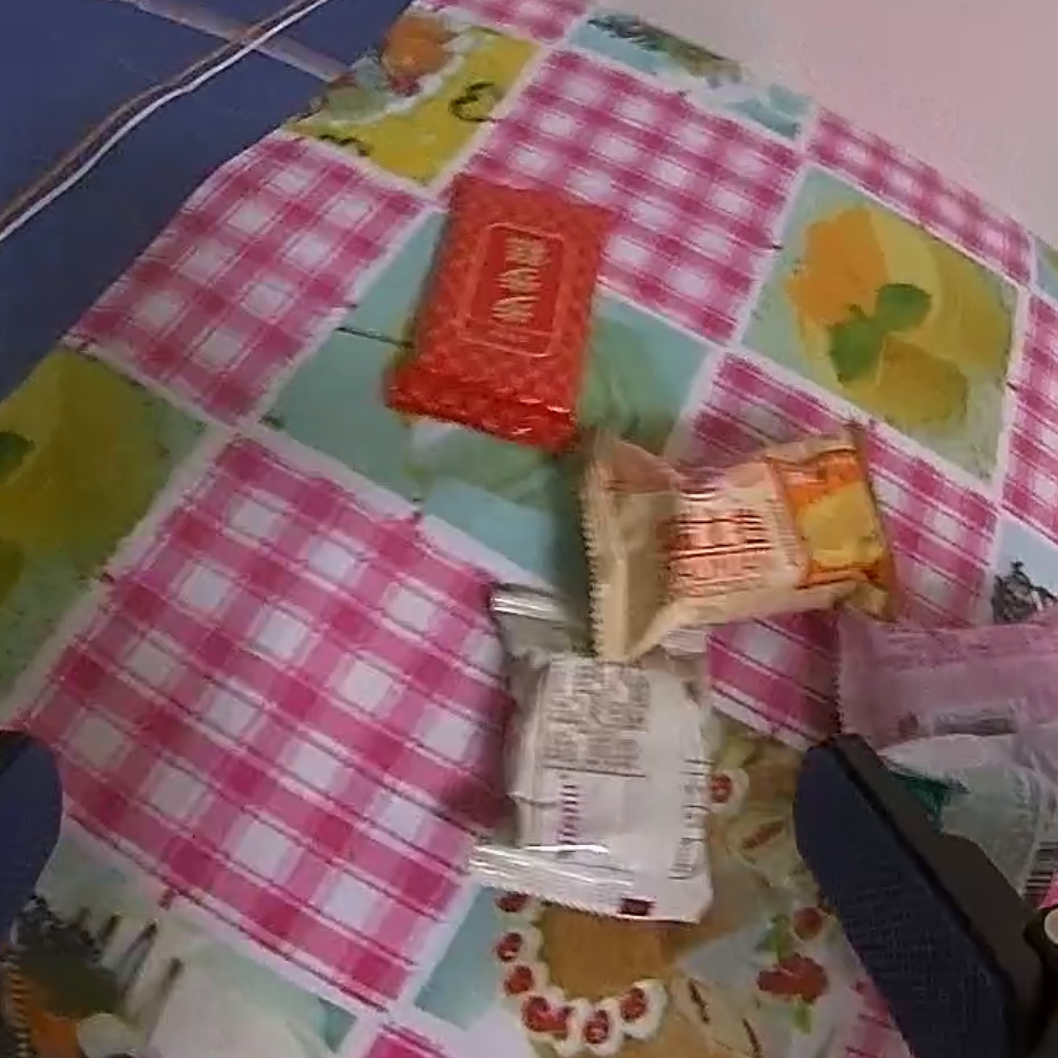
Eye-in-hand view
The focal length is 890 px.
**Question:** To reach the red packet located at (x=503, y=313) starting at the pink packet located at (x=961, y=676), which would be the wrong way to move in the image, right or left?
**Answer:** right

**Question:** Would sliding the cream-and-orange packet located at (x=729, y=544) leftward in the image start closing the horizontal gap to the pink packet located at (x=961, y=676)?
**Answer:** no

**Question:** If the aim is to nudge the cream-and-orange packet located at (x=729, y=544) so it ends up further from the red packet located at (x=503, y=313), should the gripper contact the cream-and-orange packet located at (x=729, y=544) on its right or left side from the camera's perspective?
**Answer:** left

**Question:** If y counts upward from the bottom of the image, does min(y of the cream-and-orange packet located at (x=729, y=544), y of the white packet located at (x=607, y=767)) equal the y of the cream-and-orange packet located at (x=729, y=544)?
**Answer:** no

